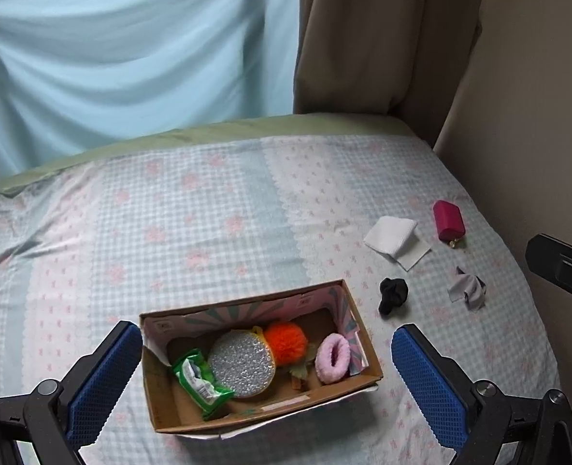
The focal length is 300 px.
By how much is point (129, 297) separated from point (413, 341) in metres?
0.562

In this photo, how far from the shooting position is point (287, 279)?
0.583m

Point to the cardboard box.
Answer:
(268, 421)

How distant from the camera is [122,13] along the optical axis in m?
0.618

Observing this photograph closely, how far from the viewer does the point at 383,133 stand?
931mm

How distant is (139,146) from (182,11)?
1.499 feet

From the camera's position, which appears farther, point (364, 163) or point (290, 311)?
point (364, 163)

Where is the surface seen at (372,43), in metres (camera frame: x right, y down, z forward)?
(0.259, -0.551, 0.714)

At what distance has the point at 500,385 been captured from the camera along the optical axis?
0.450 metres

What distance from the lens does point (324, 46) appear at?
28.75 inches

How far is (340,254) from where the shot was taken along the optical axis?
631 mm

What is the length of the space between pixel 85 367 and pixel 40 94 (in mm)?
1122

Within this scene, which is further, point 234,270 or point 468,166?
point 468,166

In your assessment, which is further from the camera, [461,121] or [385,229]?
[461,121]

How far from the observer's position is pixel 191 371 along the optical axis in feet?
1.346

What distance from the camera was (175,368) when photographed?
16.96 inches

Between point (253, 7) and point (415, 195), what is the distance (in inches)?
30.17

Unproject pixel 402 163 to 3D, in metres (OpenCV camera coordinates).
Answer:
(0.356, -0.210, 0.841)
